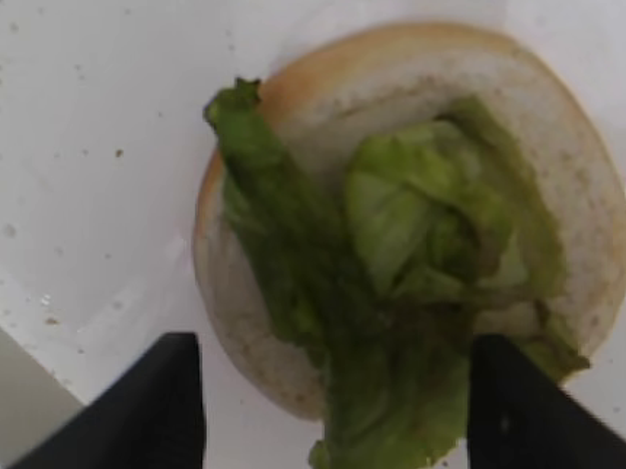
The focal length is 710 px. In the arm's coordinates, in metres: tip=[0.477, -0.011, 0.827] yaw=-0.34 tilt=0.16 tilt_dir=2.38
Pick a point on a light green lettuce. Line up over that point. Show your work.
Light green lettuce: at (406, 289)
Going straight down, the gripper lands at: (342, 364)
Gap right in the picture ~ 0.011 m
Gap up in the picture ~ 0.012 m
Picture right, in the arm's axes = (cos(yaw), sin(yaw)) = (cos(-0.34), sin(-0.34)) = (0.943, -0.333)
Picture up, in the arm's axes = (-sin(yaw), cos(yaw)) = (0.333, 0.943)
Move = gap right * picture right + gap up * picture up = 0.011 * (0.943, -0.333) + 0.012 * (0.333, 0.943) = (0.014, 0.008) m
Target = tip + move = (0.477, -0.011) + (0.014, 0.008) = (0.491, -0.003) m
Distance to move = sqrt(0.014**2 + 0.008**2) = 0.016 m
Lined up before moving (within 0.02 m)? 0.016 < 0.02, so yes
